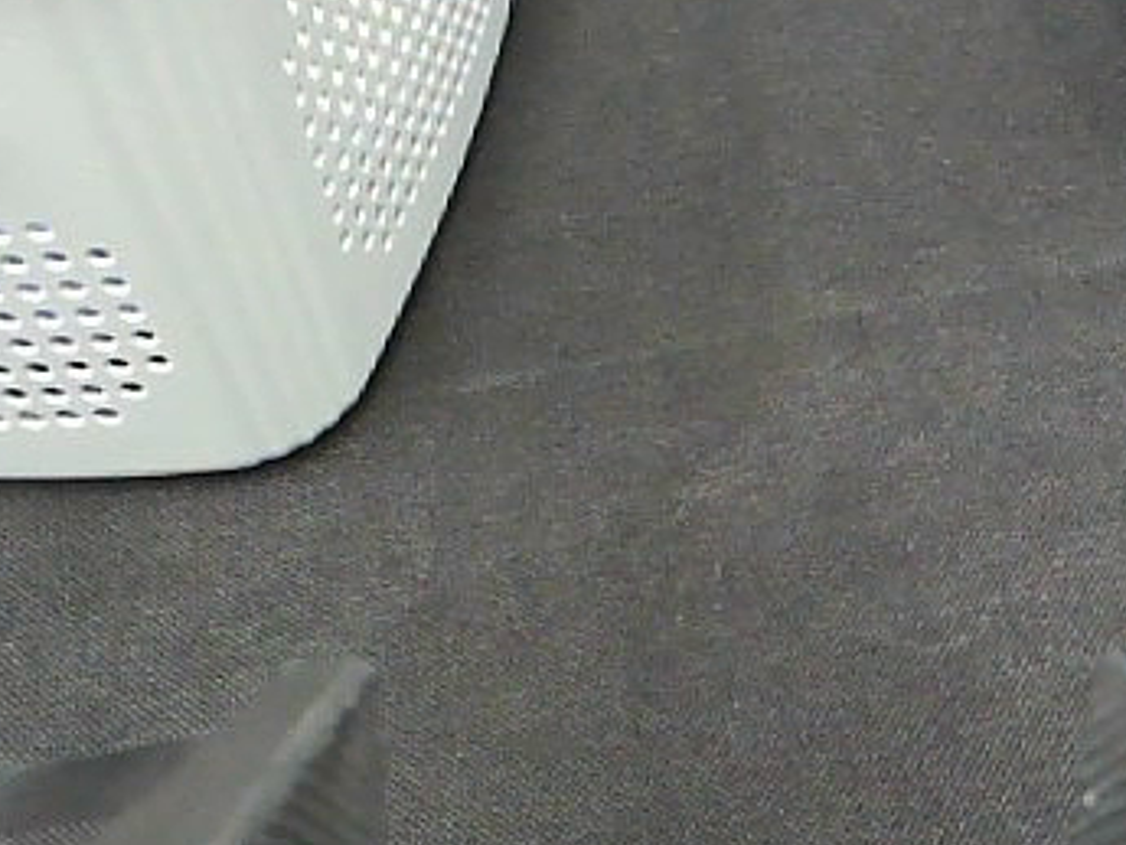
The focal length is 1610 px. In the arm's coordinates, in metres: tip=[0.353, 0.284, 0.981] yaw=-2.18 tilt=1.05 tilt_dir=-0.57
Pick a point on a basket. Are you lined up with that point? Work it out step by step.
Basket: pixel (177, 102)
Where the gripper would land if lowered vertically: below the picture
Error right in the picture ≈ -0.128 m
Error up in the picture ≈ 0.220 m
Picture right, in the arm's axes = (cos(yaw), sin(yaw)) = (cos(-2.18), sin(-2.18)) = (-0.572, -0.820)
Picture up, in the arm's axes = (-sin(yaw), cos(yaw)) = (0.820, -0.572)
Move = error right × picture right + error up × picture up = -0.128 × (-0.572, -0.820) + 0.220 × (0.820, -0.572) = (0.254, -0.021) m
Target = tip + move = (0.353, 0.284) + (0.254, -0.021) = (0.607, 0.263) m
Distance to move = √(0.254² + (-0.021)²) = 0.255 m
Lined up (within 0.02 m)? 0.255 ≥ 0.02, so no
